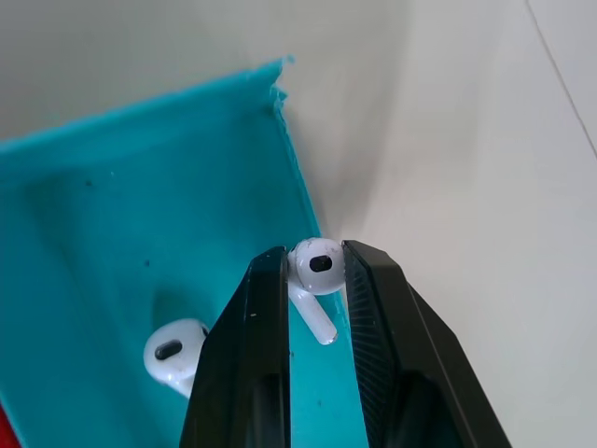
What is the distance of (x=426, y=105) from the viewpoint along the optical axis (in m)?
0.13

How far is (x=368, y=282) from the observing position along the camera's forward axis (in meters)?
0.07

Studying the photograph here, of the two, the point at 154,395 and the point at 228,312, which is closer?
the point at 228,312

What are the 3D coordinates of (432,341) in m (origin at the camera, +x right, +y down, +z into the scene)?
(0.025, 0.021, 0.065)

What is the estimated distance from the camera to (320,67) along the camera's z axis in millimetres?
126

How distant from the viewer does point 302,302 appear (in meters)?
0.11

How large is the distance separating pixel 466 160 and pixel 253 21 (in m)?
0.09

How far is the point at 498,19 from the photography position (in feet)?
0.44

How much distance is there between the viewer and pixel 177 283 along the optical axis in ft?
0.42

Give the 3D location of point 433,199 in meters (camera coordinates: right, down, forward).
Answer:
(0.052, -0.009, 0.137)

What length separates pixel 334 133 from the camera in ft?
0.42

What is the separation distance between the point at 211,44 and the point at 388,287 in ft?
0.32

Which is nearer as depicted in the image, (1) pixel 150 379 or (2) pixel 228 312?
(2) pixel 228 312

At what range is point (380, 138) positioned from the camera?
13.2 centimetres

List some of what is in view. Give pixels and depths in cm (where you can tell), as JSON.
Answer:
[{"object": "teal tray", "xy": [112, 233]}, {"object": "earbud", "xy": [317, 265], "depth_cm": 10.0}]

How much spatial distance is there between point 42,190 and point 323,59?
4.03 inches

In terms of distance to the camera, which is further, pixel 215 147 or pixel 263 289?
pixel 215 147
